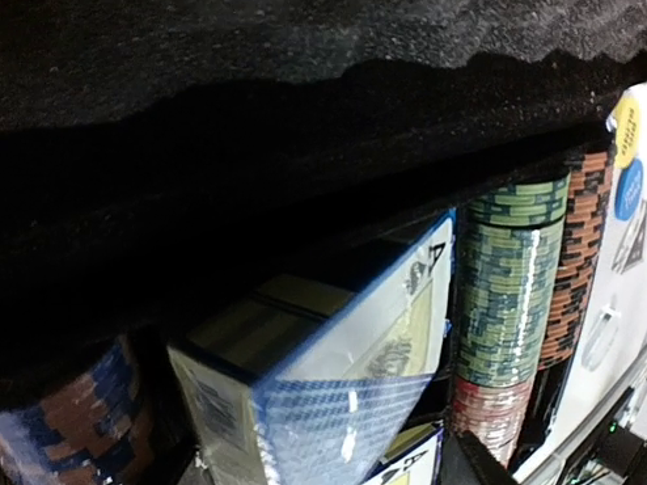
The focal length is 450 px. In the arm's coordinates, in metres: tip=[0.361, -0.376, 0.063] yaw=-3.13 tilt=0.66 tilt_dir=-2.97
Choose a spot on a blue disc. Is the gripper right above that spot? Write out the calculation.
Blue disc: at (629, 189)
Going straight down, the gripper lands at: (329, 457)
Offset right in the image ≈ 0.304 m
Offset up in the image ≈ 0.012 m
Image right, in the arm's axes = (cos(yaw), sin(yaw)) = (cos(-3.13), sin(-3.13)) = (-1.000, -0.012)
Image up, in the arm's axes = (-sin(yaw), cos(yaw)) = (0.012, -1.000)
Move = offset right × image right + offset up × image up = 0.304 × (-1.000, -0.012) + 0.012 × (0.012, -1.000) = (-0.304, -0.016) m
Target = tip + move = (0.361, -0.376) + (-0.304, -0.016) = (0.057, -0.392) m
Distance to move = √((-0.304)² + (-0.016)²) = 0.304 m
Lined up (within 0.02 m)? 0.304 ≥ 0.02, so no
